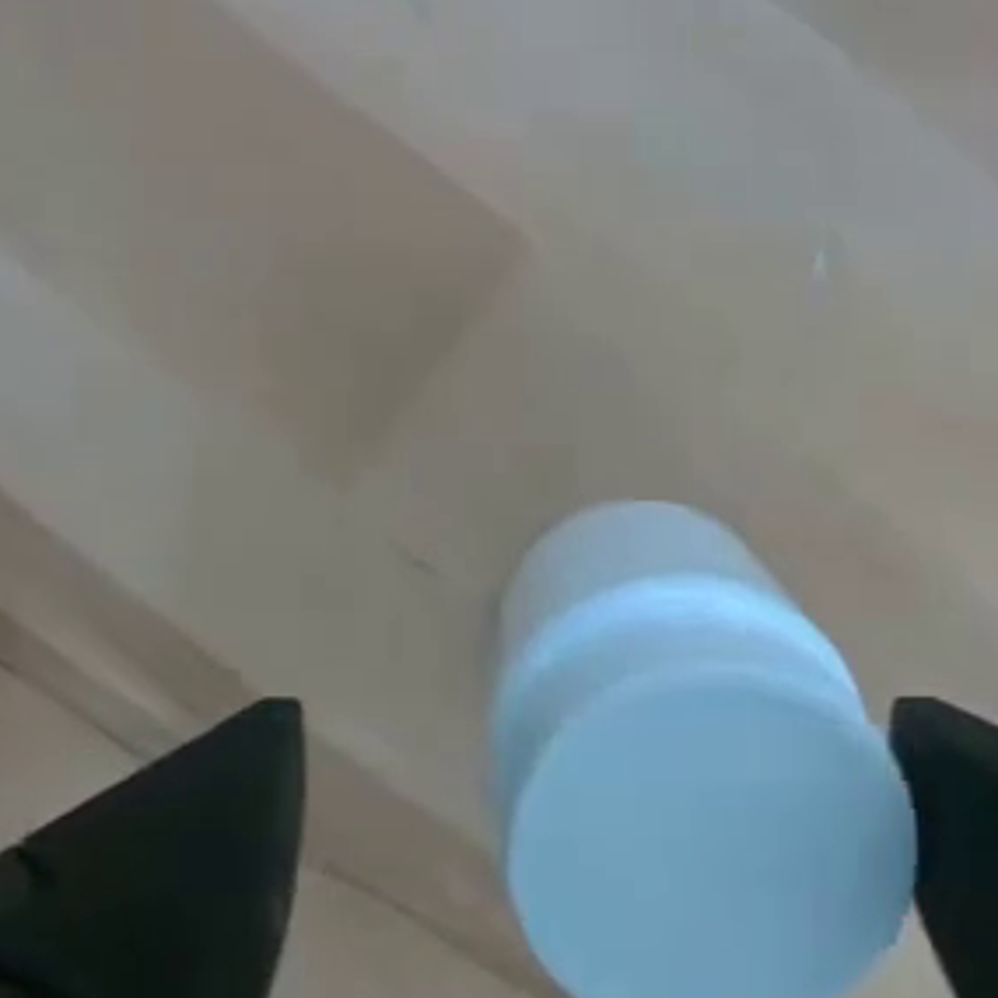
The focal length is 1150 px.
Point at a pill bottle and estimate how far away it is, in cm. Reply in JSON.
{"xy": [695, 782], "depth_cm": 9.2}
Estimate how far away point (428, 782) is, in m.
0.172
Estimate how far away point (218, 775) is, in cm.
8.5
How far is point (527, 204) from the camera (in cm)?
15.4
